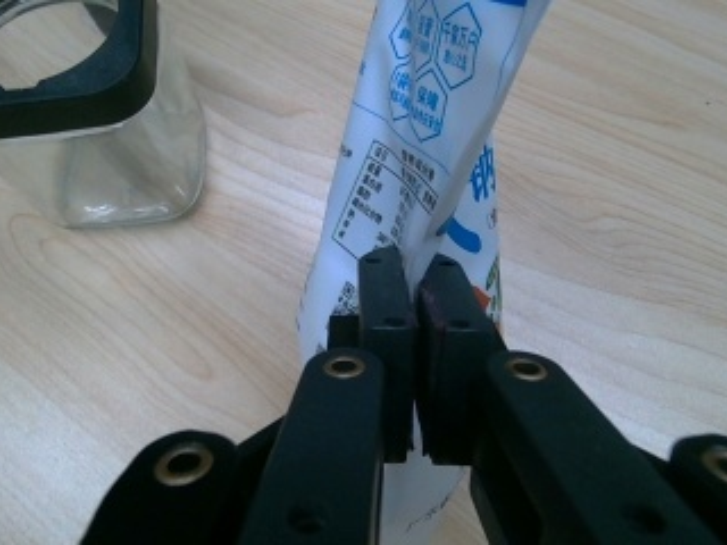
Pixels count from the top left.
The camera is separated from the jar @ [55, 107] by 150 millimetres.
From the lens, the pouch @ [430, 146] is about 96 millimetres away.
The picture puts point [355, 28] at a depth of 275 millimetres.
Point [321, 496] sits 51 millimetres from the camera.
